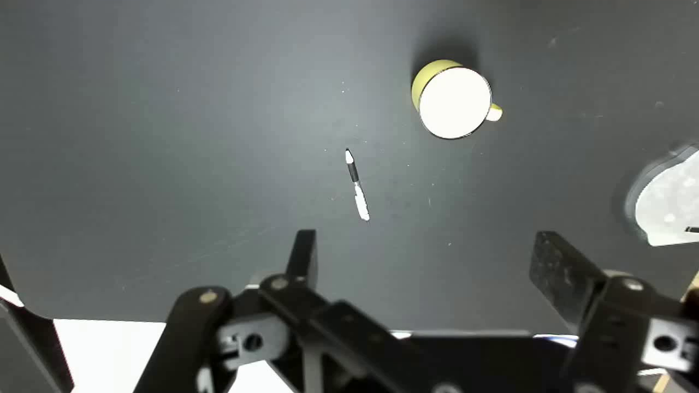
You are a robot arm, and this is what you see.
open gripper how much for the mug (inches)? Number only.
3.7
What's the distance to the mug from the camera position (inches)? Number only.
20.3
